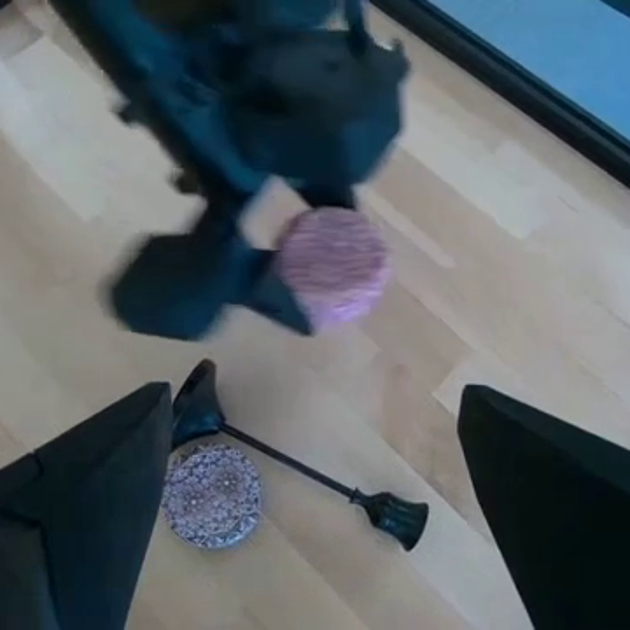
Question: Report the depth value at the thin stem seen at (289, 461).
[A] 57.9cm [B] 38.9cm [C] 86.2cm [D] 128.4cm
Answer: [B] 38.9cm

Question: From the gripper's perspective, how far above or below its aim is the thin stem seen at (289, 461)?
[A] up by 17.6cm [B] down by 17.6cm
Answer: [B] down by 17.6cm

